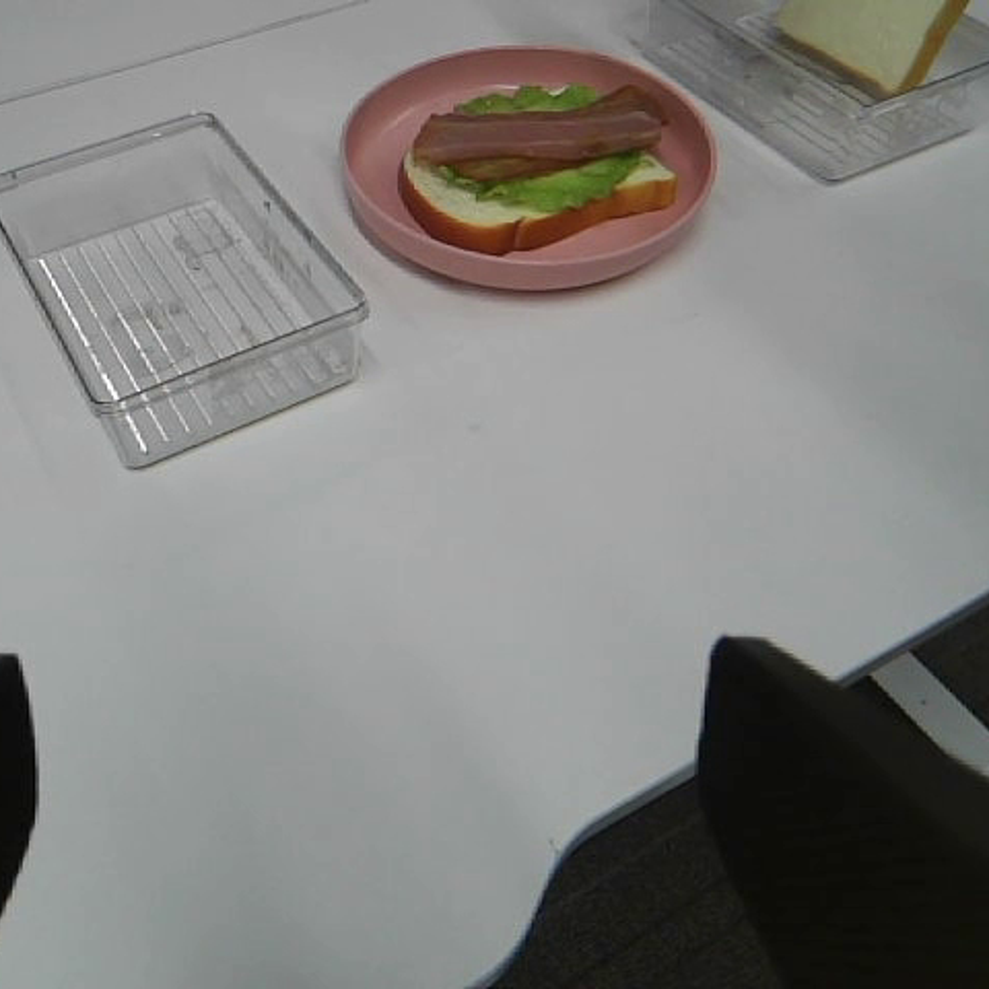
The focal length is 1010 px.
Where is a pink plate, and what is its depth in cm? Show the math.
Location: (386, 122)
Opposite edges: (345, 168), (713, 168)
Size in the image = 713 - 345 = 368 px
Real size ≈ 20.4 cm
Depth = focal length · real size / size in the image = 1010 · 20.4 / 368 = 56.0 cm
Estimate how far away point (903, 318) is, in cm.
51.8
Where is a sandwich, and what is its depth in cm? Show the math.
Location: (522, 169)
Opposite edges: (403, 194), (661, 139)
Size in the image = √((661 - 403)² + (194 - 139)²) = 264 px
Real size ≈ 14.6 cm
Depth = focal length · real size / size in the image = 1010 · 14.6 / 264 = 55.9 cm
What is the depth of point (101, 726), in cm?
38.4
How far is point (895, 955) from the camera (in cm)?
8.3
